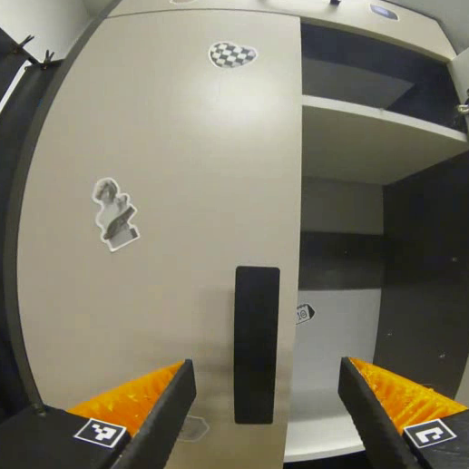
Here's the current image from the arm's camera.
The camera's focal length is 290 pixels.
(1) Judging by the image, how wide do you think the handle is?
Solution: 1.2 in.
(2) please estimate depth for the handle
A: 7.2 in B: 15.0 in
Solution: A
